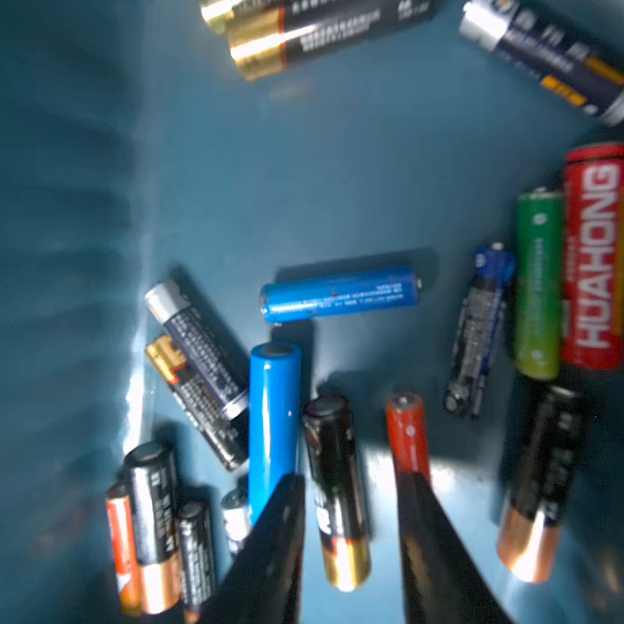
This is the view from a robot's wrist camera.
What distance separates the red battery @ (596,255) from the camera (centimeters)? 8.7
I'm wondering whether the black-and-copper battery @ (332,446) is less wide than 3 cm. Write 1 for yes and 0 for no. 1
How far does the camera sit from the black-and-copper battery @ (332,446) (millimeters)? 102
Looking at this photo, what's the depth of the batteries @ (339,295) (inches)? 3.9
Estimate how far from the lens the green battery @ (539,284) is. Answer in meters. 0.093
